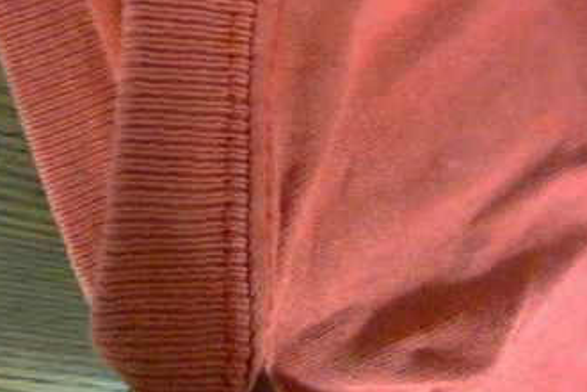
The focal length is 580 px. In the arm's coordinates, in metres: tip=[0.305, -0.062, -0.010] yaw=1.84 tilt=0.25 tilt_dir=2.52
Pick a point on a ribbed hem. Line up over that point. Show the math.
Ribbed hem: pixel (180, 232)
Going straight down, the gripper lands at: (199, 354)
Gap right in the image ≈ -0.004 m
Gap up in the image ≈ 0.027 m
Image right, in the arm's axes = (cos(yaw), sin(yaw)) = (cos(1.84), sin(1.84)) = (-0.266, 0.964)
Image up, in the arm's axes = (-sin(yaw), cos(yaw)) = (-0.964, -0.266)
Move = gap right × image right + gap up × image up = -0.004 × (-0.266, 0.964) + 0.027 × (-0.964, -0.266) = (-0.025, -0.011) m
Goal = tip + move = (0.305, -0.062) + (-0.025, -0.011) = (0.280, -0.073) m
Distance to move = √((-0.025)² + (-0.011)²) = 0.027 m
Lined up already (within 0.02 m)? 0.027 ≥ 0.02, so no
